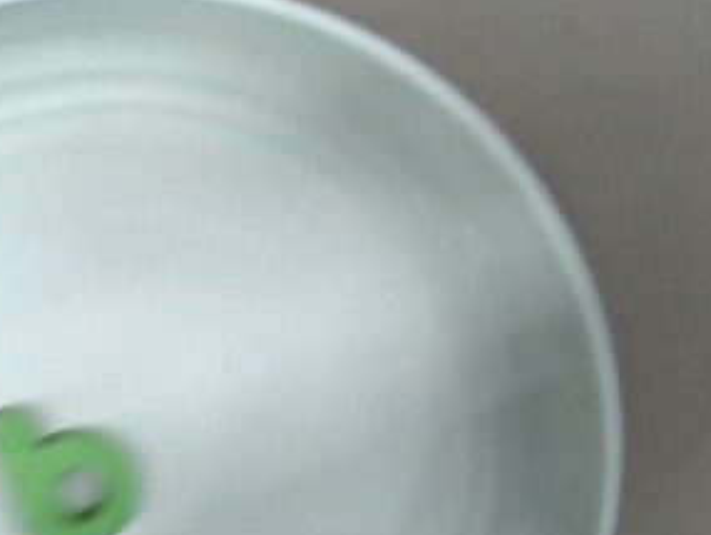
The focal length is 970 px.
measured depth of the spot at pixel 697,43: 23.1 centimetres
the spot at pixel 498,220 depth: 19.8 centimetres
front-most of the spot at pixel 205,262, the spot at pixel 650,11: the spot at pixel 205,262
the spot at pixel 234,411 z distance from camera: 20.1 centimetres
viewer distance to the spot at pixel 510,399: 21.1 centimetres
